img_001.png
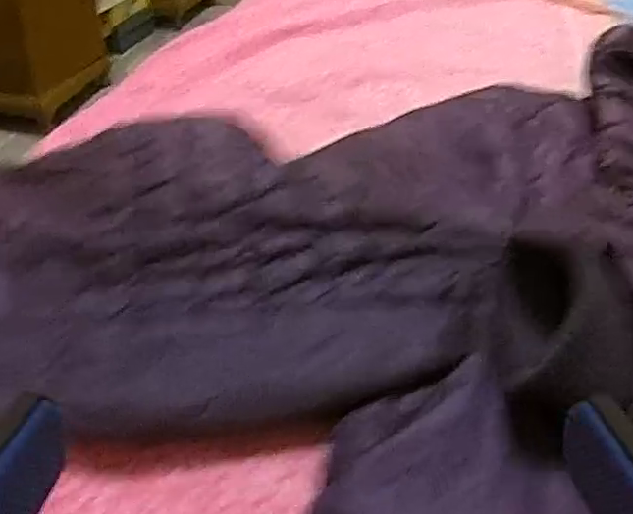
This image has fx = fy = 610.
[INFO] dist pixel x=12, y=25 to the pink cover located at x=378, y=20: 1.188 m.
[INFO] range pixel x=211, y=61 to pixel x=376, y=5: 0.180 m.
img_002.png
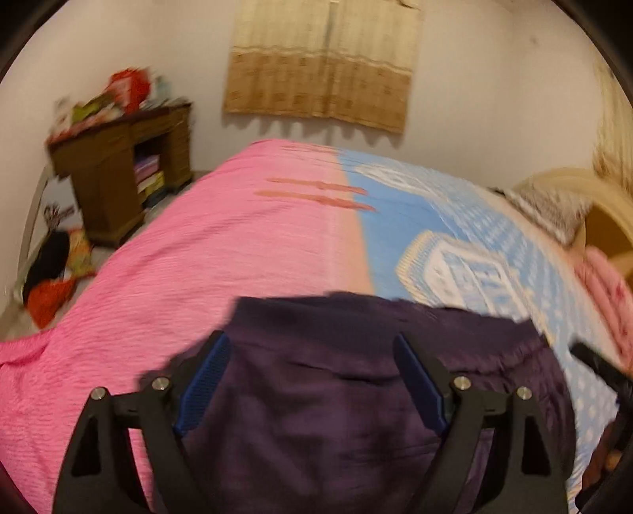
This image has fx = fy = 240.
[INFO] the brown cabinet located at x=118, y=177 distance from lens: 0.999 m.
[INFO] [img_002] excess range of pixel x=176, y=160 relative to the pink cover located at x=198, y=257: 1.274 m.
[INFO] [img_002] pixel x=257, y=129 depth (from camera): 1.736 m.
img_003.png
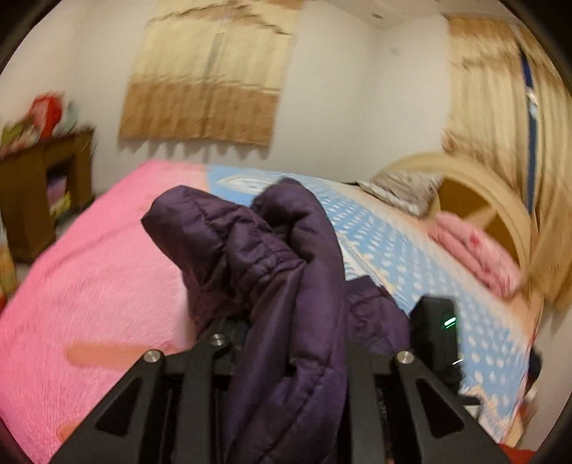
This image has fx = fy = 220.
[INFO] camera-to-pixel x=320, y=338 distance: 0.071 m.
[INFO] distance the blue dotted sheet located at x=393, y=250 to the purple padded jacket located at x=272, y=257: 0.696 m.
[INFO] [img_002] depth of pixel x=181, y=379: 0.072 m.
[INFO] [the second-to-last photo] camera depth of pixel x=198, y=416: 0.069 m.
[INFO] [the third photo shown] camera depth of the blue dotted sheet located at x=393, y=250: 0.668 m.
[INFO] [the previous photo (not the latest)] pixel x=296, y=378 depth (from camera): 0.189 m.
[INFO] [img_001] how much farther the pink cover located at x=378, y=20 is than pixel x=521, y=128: 0.152 m.
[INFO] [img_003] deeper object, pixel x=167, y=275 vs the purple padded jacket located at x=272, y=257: Pixel x=167, y=275.
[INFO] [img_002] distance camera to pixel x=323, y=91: 1.472 m.
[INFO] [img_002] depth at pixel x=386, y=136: 1.720 m.
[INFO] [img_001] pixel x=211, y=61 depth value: 0.401 m.
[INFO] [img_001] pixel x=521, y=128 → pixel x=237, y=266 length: 0.184 m.
